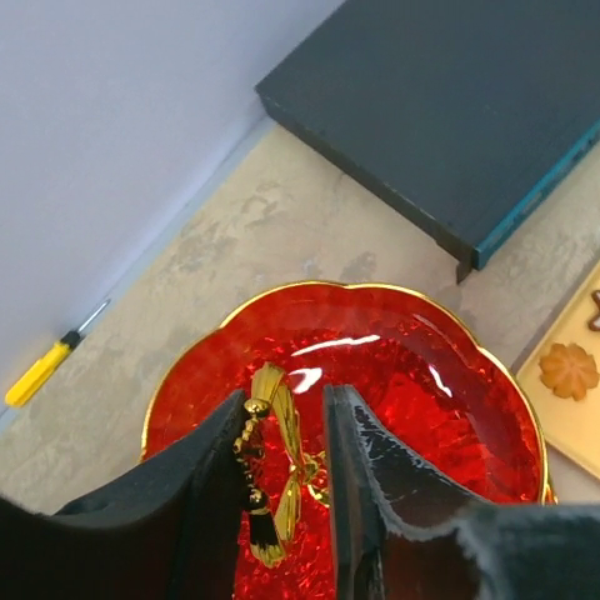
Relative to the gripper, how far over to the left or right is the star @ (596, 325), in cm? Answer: right: 22.2
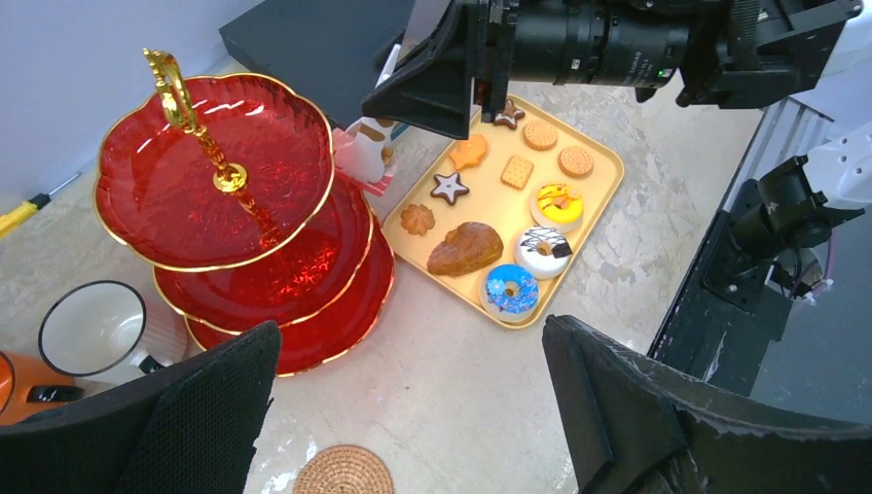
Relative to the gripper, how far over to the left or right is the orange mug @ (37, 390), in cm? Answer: left: 35.1
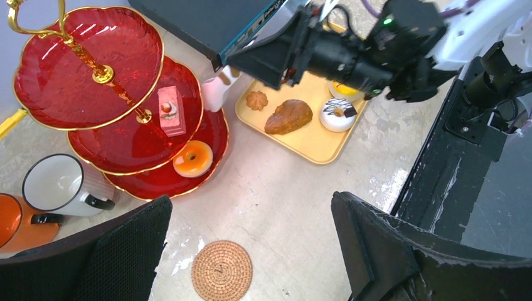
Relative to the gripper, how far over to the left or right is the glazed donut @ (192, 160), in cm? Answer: left: 12.6
